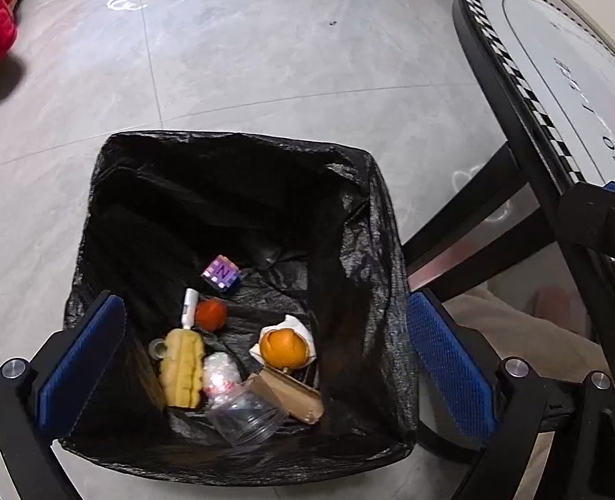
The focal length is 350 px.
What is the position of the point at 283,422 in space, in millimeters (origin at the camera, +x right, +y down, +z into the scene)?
(-24, 213, 387)

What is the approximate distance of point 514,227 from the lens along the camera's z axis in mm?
206

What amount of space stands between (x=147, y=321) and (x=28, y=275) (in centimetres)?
23.9

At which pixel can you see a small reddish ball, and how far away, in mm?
(211, 314), 435 mm

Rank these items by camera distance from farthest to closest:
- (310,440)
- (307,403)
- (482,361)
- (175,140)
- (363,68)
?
(363,68), (307,403), (175,140), (310,440), (482,361)

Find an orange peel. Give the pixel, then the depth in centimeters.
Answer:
(286,348), 41.9 centimeters

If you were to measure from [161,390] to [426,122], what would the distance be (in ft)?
2.484

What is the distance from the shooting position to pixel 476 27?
0.212 meters

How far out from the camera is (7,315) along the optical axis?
0.380 meters

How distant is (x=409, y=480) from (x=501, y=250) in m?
0.415

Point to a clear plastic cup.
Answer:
[247, 421]

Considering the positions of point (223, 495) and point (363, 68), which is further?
point (363, 68)

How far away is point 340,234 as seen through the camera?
0.375 meters

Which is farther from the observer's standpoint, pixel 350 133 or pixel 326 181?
pixel 350 133

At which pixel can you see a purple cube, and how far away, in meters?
(223,273), 0.454 meters

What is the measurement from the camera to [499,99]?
193 millimetres

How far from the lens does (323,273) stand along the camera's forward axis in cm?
39.6

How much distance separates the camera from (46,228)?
449mm

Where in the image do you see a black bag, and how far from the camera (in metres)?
(356, 207), 0.365 metres

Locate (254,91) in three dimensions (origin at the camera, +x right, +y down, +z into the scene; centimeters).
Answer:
(-10.7, -33.1, 66.5)

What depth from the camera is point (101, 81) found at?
0.589 metres

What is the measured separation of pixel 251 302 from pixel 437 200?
41.9 cm
